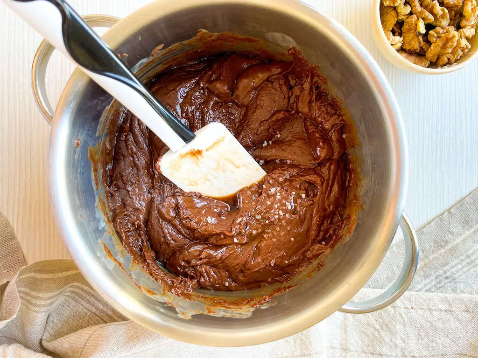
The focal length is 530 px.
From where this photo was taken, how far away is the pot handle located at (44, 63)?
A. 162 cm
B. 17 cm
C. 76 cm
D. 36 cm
D
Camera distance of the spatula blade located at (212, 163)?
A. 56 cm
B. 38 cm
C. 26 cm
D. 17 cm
B
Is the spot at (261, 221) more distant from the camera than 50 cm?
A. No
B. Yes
A
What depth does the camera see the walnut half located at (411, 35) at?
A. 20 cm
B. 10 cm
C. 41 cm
C
